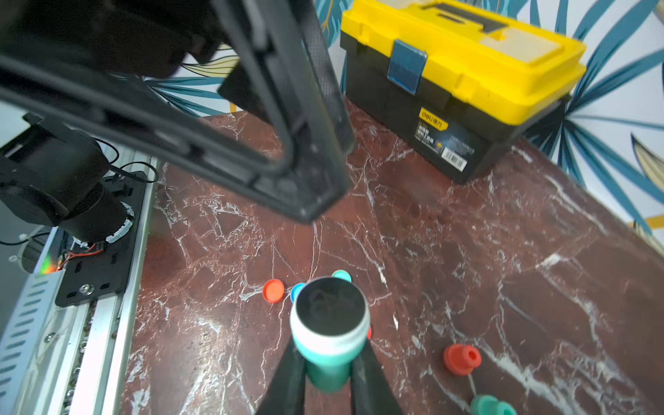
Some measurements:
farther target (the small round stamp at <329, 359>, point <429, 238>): Point <429, 238>.
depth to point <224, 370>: 25.0 cm.
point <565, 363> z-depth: 25.7 cm.
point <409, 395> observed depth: 24.0 cm.
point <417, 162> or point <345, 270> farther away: Point <417, 162>.
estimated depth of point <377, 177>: 41.2 cm.
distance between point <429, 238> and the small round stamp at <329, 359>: 31.3 cm.
